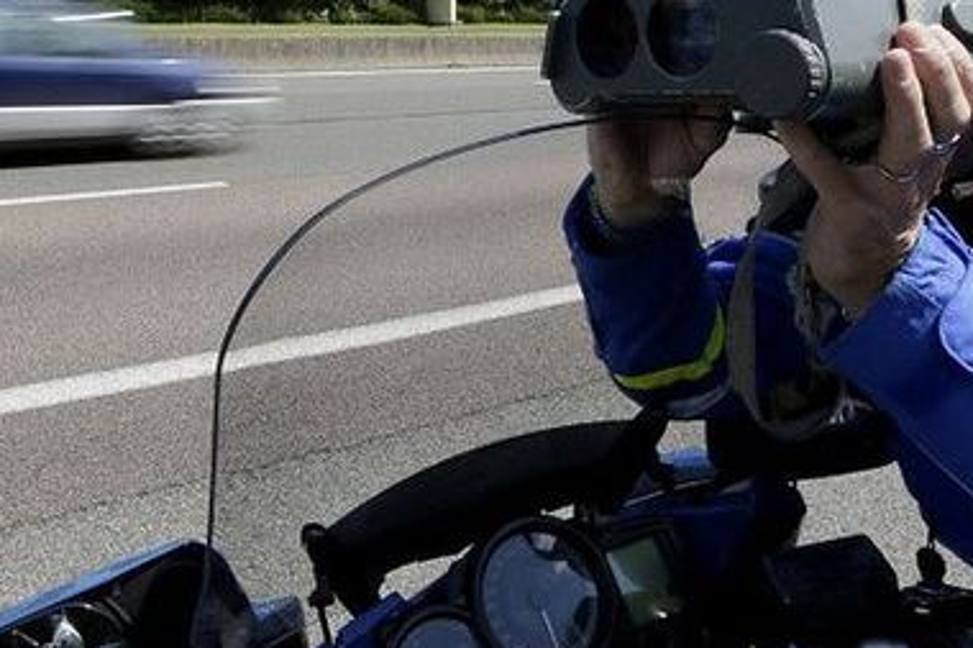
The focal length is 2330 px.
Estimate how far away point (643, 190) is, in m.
1.549
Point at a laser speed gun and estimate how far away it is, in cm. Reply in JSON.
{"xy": [761, 39], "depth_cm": 122.4}
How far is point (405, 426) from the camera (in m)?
1.619
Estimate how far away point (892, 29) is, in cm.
127.3
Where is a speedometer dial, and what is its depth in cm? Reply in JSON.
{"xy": [544, 598], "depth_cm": 142.4}
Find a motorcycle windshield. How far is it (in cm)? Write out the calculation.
Location: (416, 339)
Edge pixels: (211, 518), (764, 139)
Apparent size = √((764 − 211)² + (518 − 139)²) = 670 px
Real size ≈ 46.8 cm
Depth = focal length × real size ÷ apparent size = 2330 × 46.8 ÷ 670 = 162.8 cm
